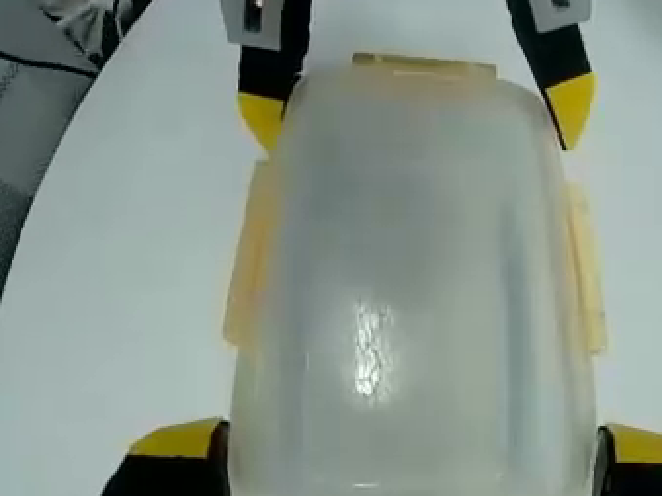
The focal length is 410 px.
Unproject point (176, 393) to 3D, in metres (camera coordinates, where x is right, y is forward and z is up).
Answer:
(-0.077, 0.182, -0.070)

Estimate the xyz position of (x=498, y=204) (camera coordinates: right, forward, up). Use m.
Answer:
(0.049, 0.114, 0.013)

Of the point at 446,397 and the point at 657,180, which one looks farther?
the point at 657,180

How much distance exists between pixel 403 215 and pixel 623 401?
0.507ft

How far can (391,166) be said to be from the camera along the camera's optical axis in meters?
0.12

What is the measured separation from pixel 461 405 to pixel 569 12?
12.7cm

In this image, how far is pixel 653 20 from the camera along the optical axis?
286mm

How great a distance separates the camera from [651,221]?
0.19 meters

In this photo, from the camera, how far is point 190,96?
262 mm

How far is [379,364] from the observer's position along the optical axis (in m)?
0.10

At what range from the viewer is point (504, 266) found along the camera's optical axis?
107mm

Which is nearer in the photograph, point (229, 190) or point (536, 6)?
point (536, 6)

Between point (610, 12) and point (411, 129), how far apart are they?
1.152ft

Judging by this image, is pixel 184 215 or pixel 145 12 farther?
pixel 145 12

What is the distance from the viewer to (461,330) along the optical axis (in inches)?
4.03

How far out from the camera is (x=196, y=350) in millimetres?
190

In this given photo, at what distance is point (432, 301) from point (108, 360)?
0.17 m
